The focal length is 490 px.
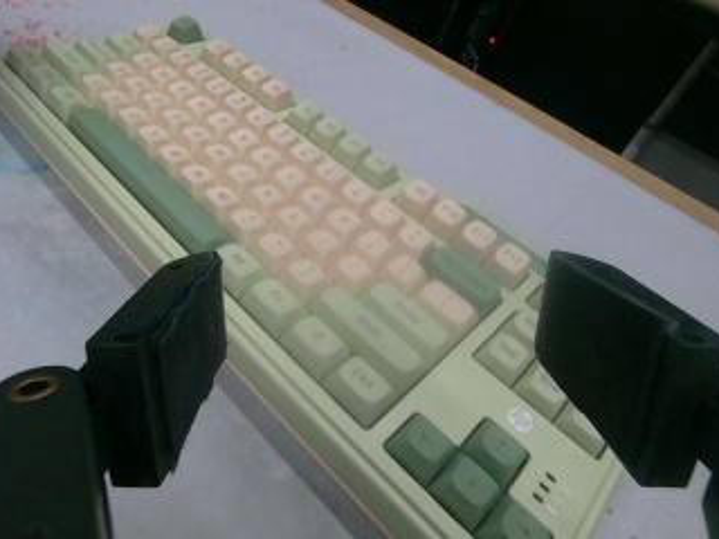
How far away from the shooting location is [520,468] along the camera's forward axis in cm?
17.1

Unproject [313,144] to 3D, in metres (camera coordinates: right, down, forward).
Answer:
(-0.025, -0.067, 0.260)

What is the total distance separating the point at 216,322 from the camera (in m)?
0.09

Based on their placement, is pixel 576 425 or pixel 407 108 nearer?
pixel 576 425

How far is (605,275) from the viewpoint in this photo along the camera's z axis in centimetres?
8.6

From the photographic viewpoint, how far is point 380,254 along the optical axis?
21.9 cm

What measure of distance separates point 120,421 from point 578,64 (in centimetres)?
186.2

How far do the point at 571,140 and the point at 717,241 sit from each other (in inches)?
6.45

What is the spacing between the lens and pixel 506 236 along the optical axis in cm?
25.8

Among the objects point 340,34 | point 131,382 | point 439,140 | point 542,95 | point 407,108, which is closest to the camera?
point 131,382

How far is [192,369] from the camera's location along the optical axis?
0.260 feet

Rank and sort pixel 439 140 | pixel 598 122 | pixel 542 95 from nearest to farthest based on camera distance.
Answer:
pixel 439 140 → pixel 598 122 → pixel 542 95

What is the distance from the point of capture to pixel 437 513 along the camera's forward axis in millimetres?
153

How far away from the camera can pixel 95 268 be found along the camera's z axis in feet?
0.69

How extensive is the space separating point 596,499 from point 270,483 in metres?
0.11

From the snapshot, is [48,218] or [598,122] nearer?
[48,218]

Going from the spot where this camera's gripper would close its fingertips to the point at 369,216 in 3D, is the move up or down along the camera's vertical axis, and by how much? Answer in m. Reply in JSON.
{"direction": "up", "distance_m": 0.032}

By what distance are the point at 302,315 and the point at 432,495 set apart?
0.08m

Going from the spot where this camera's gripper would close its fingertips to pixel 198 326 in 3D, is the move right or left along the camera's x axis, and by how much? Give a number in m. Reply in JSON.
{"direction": "left", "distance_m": 0.032}

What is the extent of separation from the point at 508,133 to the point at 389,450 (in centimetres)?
33.9

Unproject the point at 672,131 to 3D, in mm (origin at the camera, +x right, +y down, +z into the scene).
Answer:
(917, -405, 1455)

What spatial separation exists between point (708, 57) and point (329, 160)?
1510 mm

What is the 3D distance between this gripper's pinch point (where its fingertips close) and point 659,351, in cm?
5.6

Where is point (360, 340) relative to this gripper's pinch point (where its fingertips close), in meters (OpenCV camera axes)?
(-0.005, 0.020, 0.072)

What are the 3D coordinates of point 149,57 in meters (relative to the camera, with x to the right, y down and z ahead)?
(-0.128, -0.129, 0.291)

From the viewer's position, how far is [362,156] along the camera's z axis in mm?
265

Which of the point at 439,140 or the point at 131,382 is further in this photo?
the point at 439,140
